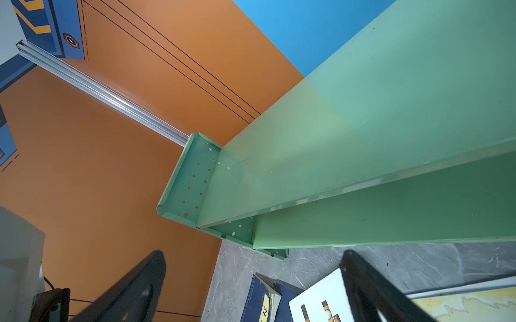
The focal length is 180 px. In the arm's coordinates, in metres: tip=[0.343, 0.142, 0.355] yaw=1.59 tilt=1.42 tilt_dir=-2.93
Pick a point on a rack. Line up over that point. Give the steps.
Rack: pixel (362, 139)
Spot straight below the gripper: (331, 289)
Error right in the picture ≈ 0.067 m
Error up in the picture ≈ 0.091 m
Picture right, in the arm's axes = (cos(yaw), sin(yaw)) = (cos(1.59), sin(1.59)) = (-0.019, 1.000)
Picture up, in the arm's axes = (-sin(yaw), cos(yaw)) = (-1.000, -0.019)
Move = error right × picture right + error up × picture up = 0.067 × (-0.019, 1.000) + 0.091 × (-1.000, -0.019) = (-0.092, 0.065) m
Goal = tip + move = (0.343, 0.142) + (-0.092, 0.065) = (0.251, 0.207) m
Distance to move = √((-0.092)² + 0.065²) = 0.113 m
Lined up to begin with (within 0.02 m)? 0.113 ≥ 0.02, so no
